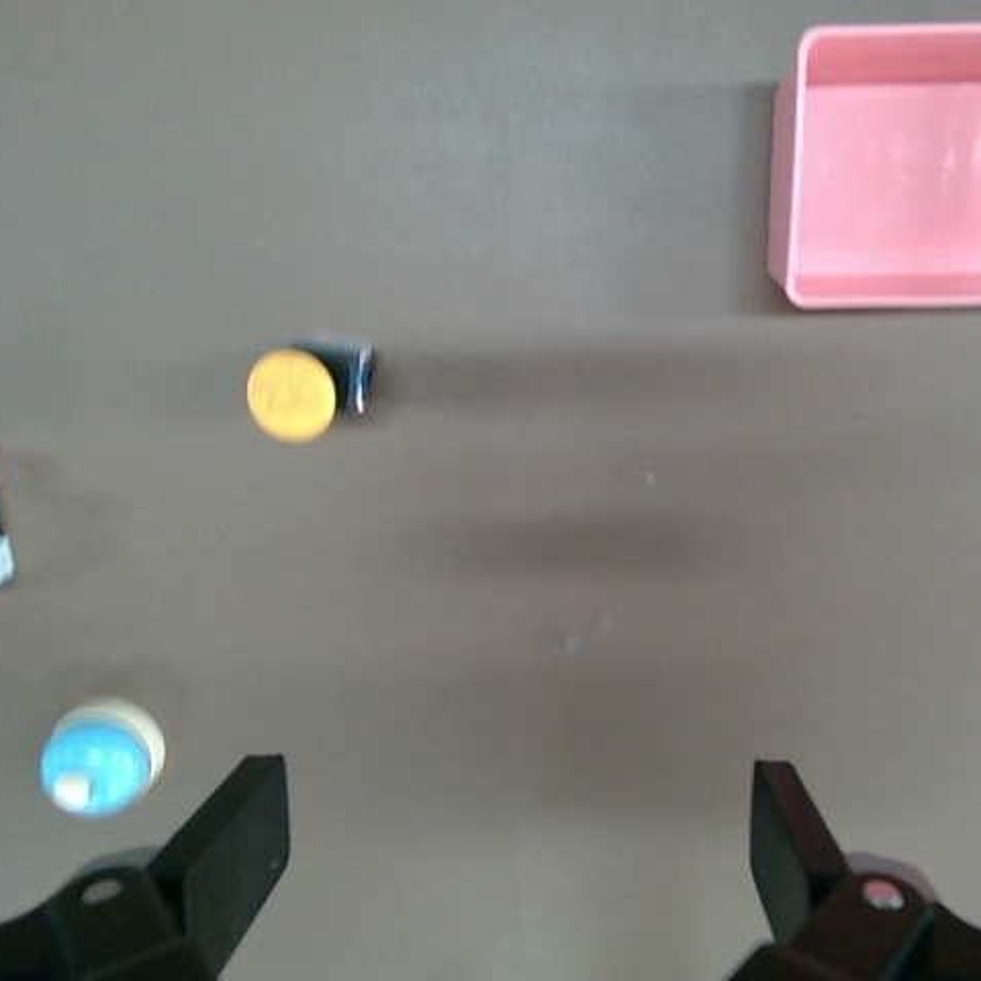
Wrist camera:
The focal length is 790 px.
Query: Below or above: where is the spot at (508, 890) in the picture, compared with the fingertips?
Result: below
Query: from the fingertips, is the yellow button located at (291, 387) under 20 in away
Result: yes
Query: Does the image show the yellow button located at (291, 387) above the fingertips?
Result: yes
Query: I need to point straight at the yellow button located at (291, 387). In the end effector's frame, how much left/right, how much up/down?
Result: left by 4.4 in / up by 3.3 in
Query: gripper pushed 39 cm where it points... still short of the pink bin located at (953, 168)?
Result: no
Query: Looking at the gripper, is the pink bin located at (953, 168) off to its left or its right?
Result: right
